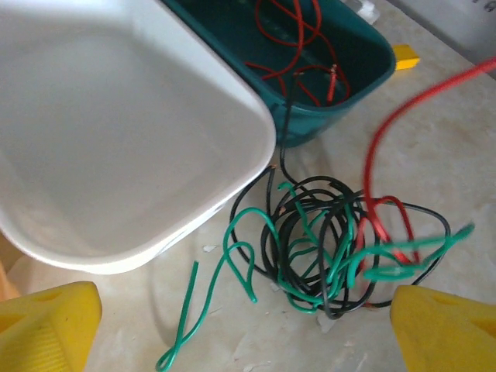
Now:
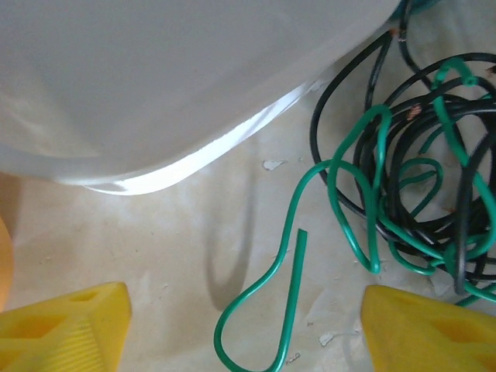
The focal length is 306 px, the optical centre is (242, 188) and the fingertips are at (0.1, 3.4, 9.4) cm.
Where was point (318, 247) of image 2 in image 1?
[241, 305]
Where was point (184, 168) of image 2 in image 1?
[149, 254]
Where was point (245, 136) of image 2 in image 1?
[190, 230]
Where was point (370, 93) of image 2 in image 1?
[268, 196]
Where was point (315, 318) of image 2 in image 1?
[239, 355]
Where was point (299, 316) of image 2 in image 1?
[228, 354]
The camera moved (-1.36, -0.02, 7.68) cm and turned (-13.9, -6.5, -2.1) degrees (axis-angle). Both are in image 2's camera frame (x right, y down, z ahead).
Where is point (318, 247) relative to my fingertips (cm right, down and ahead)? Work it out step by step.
In image 1: (241, 305)
Lens distortion: small
Corrected for the turn = (241, 305) rotated by (13.9, 6.5, 2.1) degrees = (272, 227)
Shift in x = 272 - 318 = -46 px
Pixels from centre = 272 - 242 = 30 px
Depth = (focal length × move right - pixels from centre × move ahead) / shift = (306 × (-1.36) - 30 × 7.68) / (-46) = (-416.16 - 230.4) / (-46) = -646.56 / (-46) = 14.1 cm
Right of the camera = (x - centre x) × depth / focal length = (318 - 242) × 14.1 / 306 = 3.5 cm
Down from the camera = (y - centre y) × depth / focal length = (247 - 188) × 14.1 / 306 = 2.7 cm
Offset = (right, down, depth) - fingertips = (3.5, 2.7, 14.1) - (0.1, 3.4, 9.4) = (3.4, -0.7, 4.7) cm
Would closing now pinch that exact spot? no
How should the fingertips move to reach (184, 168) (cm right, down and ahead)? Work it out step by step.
In image 1: (149, 254)
Lens distortion: small
Corrected for the turn = (149, 254) rotated by (13.9, 6.5, 2.1) degrees = (187, 175)
Shift in y = 175 - 168 = 7 px, too small to triangulate
Depth ≈ 13.6 cm
Right of the camera = (x - centre x) × depth / focal length = (184 - 242) × 13.6 / 306 = -2.6 cm
Down from the camera = (y - centre y) × depth / focal length = (168 - 188) × 13.6 / 306 = -0.9 cm
Offset = (right, down, depth) - fingertips = (-2.6, -0.9, 13.6) - (0.1, 3.4, 9.4) = (-2.7, -4.3, 4.2) cm
Would closing now pinch that exact spot? no
